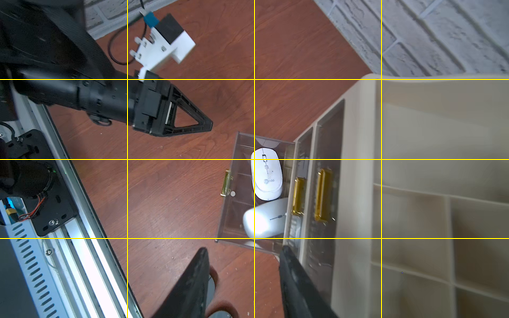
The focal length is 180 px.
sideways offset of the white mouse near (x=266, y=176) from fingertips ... right by 32 mm
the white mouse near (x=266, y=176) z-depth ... 344 mm
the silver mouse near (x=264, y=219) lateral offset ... right by 29 mm
